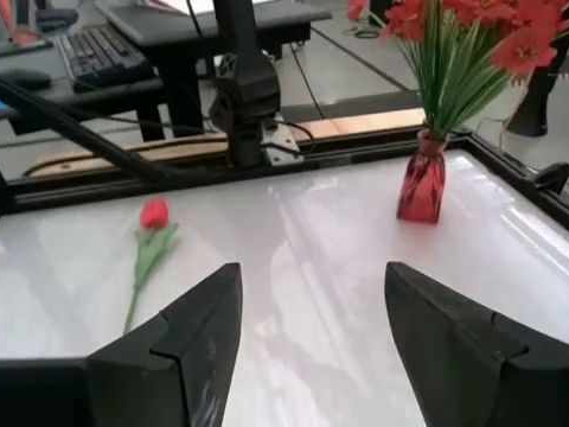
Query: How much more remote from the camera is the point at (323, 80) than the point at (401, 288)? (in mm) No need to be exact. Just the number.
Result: 3416
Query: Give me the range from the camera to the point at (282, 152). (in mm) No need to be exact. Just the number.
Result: 613
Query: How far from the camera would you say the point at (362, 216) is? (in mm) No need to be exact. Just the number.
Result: 511
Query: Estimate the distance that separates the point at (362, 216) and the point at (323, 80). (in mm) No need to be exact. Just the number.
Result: 3249
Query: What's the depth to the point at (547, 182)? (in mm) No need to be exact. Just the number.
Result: 525
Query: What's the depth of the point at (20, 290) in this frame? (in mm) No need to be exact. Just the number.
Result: 418
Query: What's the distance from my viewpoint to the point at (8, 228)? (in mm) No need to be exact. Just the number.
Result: 508
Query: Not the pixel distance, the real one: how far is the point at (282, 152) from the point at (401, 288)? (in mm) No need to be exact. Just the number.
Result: 532
